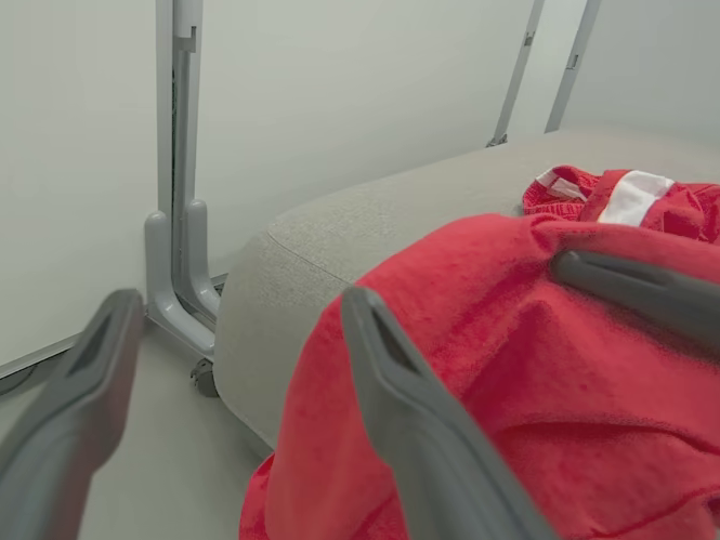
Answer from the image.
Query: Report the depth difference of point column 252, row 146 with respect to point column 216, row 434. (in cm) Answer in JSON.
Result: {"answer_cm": 15}
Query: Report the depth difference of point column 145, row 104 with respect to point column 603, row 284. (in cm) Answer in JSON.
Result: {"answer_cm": 51}
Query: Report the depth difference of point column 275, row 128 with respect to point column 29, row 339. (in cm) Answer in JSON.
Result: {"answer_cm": 24}
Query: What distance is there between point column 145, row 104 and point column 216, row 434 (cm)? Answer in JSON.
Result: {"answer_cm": 47}
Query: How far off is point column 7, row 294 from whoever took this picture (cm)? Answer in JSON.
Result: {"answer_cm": 61}
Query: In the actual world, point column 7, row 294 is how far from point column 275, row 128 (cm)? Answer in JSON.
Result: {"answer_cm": 50}
